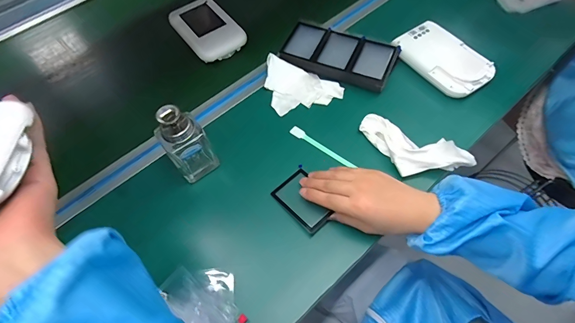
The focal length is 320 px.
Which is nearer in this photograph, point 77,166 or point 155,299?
point 155,299

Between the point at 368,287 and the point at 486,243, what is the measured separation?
0.205 metres

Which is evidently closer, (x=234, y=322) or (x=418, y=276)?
(x=234, y=322)

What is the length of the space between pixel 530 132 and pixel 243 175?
65.6 centimetres

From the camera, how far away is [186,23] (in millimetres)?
603

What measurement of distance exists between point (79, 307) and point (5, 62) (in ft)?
2.395

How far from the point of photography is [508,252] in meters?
0.352

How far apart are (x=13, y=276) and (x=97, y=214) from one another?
202 mm

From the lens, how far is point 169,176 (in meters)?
0.466

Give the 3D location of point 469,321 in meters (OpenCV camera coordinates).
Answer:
(0.246, 0.215, 0.436)

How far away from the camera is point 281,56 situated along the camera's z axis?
549mm

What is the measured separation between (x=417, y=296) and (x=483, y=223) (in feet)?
0.585

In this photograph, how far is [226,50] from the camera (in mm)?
579

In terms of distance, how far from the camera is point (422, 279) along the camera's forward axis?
48.7 cm

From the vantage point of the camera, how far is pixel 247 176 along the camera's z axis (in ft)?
1.621

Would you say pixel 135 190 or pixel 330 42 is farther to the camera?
pixel 330 42

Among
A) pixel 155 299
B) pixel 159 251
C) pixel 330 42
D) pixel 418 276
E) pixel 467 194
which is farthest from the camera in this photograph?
pixel 330 42

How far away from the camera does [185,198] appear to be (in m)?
0.469

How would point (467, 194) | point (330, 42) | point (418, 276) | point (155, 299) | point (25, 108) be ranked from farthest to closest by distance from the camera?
1. point (330, 42)
2. point (418, 276)
3. point (467, 194)
4. point (155, 299)
5. point (25, 108)

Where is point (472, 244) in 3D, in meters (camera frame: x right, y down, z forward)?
(0.213, 0.095, 0.372)

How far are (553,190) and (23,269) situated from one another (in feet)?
3.217

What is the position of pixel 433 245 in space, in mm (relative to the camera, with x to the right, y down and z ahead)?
(159, 92, 352)

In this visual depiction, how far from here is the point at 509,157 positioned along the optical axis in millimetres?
1254
